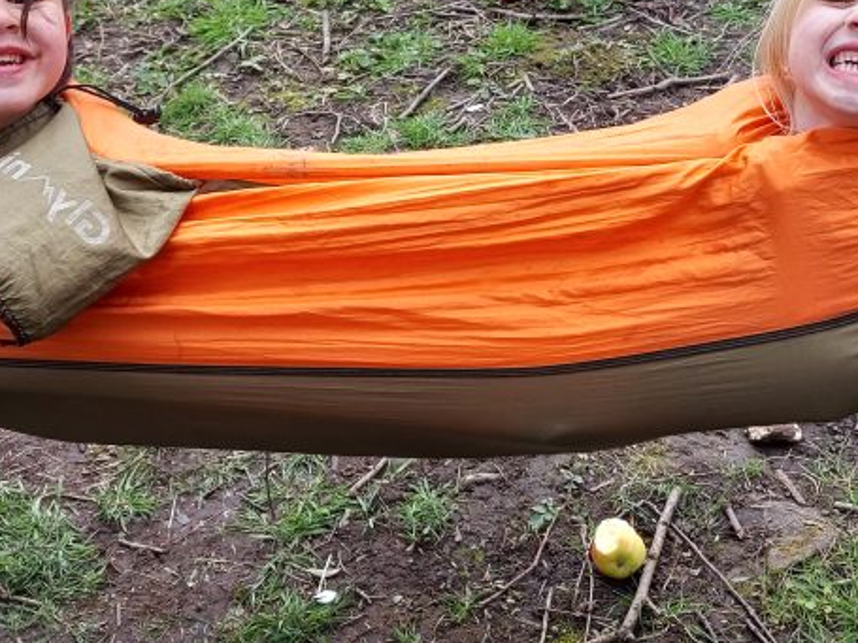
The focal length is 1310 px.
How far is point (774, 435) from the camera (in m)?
2.689
